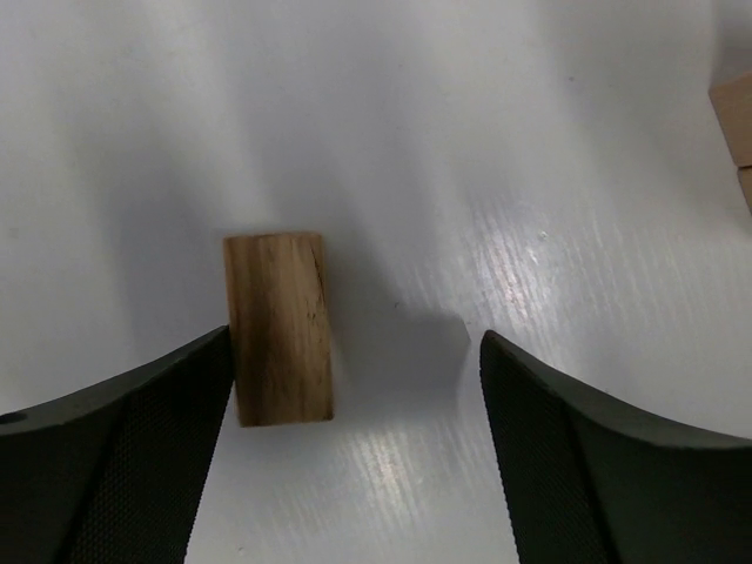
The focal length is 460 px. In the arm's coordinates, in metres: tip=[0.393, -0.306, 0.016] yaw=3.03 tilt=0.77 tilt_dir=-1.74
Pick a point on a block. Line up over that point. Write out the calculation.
Block: pixel (275, 270)
Where the gripper would land: (355, 334)
Gap right in the image ≈ -0.025 m
Gap up in the image ≈ 0.022 m
Image right, in the arm's axes = (cos(yaw), sin(yaw)) = (cos(3.03), sin(3.03)) = (-0.994, 0.111)
Image up, in the arm's axes = (-sin(yaw), cos(yaw)) = (-0.111, -0.994)
Move = gap right × image right + gap up × image up = -0.025 × (-0.994, 0.111) + 0.022 × (-0.111, -0.994) = (0.022, -0.025) m
Target = tip + move = (0.393, -0.306) + (0.022, -0.025) = (0.415, -0.331) m
Length of the move = √(0.022² + (-0.025)²) = 0.033 m
Lined up already (within 0.02 m)? 0.033 ≥ 0.02, so no
